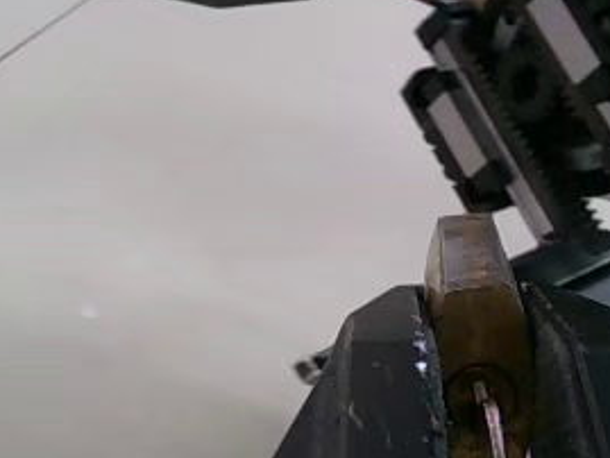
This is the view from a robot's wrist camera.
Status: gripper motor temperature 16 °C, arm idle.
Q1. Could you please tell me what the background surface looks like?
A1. It is a plain, pale whitish-grey surface.

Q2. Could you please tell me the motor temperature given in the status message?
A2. The gripper motor temperature is given as 16 °C.

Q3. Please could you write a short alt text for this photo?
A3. Close view of a worn metal gripper part and dark toothed machinery against a pale surface.

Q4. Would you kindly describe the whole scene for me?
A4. A worn, brownish metal piece held between dark, angular parts fills the lower right, probably part of the gripper. Dark mechanical parts with toothed edges and pale strips sit at the upper right, and a small metallic-looking item pokes out near the bottom centre. The rest of the view is mostly a plain, pale surface, with a thin dark line at the upper left.

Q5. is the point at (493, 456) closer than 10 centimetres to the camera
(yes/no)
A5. yes

